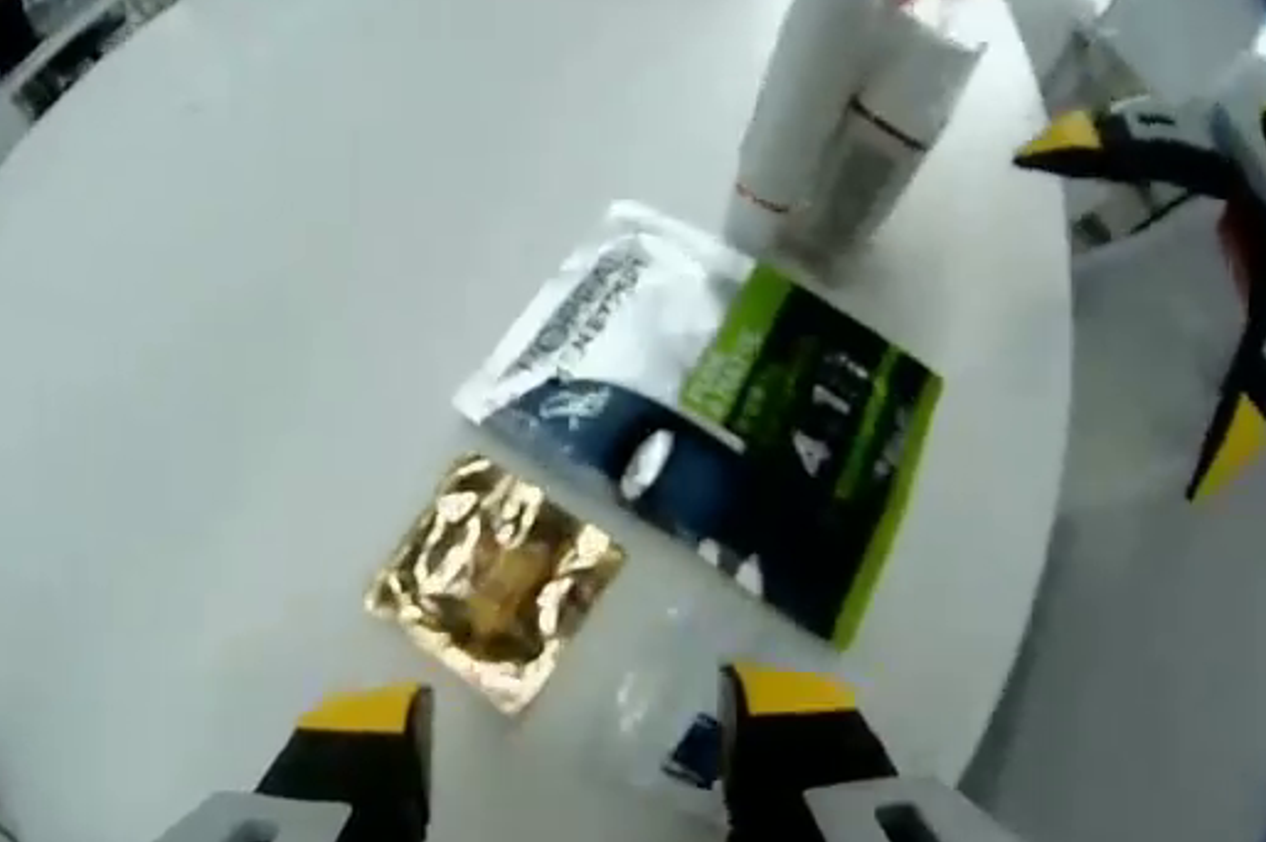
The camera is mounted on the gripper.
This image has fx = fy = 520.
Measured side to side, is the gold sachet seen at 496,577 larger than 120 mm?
no
